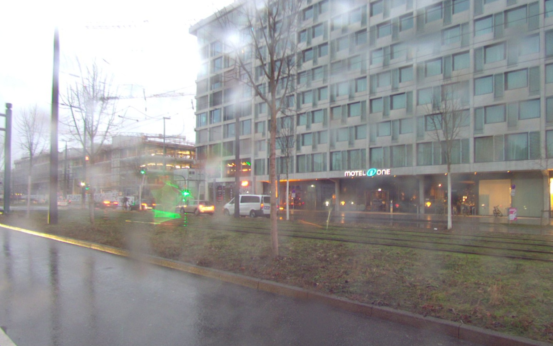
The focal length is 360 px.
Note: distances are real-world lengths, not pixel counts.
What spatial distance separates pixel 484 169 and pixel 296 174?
23.9 metres

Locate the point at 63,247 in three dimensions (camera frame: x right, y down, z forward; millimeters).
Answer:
(-6147, 2099, 10828)

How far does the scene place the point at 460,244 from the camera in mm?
9703

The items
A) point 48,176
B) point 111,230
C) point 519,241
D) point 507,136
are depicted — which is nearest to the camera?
point 519,241

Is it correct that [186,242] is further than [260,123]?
No

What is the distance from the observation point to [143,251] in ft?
29.1

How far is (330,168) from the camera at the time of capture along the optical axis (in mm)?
45981

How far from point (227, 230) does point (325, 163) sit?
106 feet

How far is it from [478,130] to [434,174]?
601 centimetres

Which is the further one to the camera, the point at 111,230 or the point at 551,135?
the point at 551,135

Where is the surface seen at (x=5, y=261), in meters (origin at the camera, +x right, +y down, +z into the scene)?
(-6.25, 2.00, 8.72)

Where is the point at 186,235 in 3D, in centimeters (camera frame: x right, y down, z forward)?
(-320, 220, 1314)

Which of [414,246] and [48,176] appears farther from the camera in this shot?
[48,176]

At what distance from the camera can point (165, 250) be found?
9001 mm

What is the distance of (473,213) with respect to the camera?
36.0 m

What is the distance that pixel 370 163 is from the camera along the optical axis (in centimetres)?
4190

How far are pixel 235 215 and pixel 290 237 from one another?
47.1 ft

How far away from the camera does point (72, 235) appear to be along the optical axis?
12610mm

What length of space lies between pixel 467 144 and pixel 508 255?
3010 centimetres

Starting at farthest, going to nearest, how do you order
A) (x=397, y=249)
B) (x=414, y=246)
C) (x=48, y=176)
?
(x=48, y=176) → (x=414, y=246) → (x=397, y=249)

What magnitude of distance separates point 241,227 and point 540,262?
11.7 m

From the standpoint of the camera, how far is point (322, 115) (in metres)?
47.4

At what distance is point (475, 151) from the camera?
1330 inches
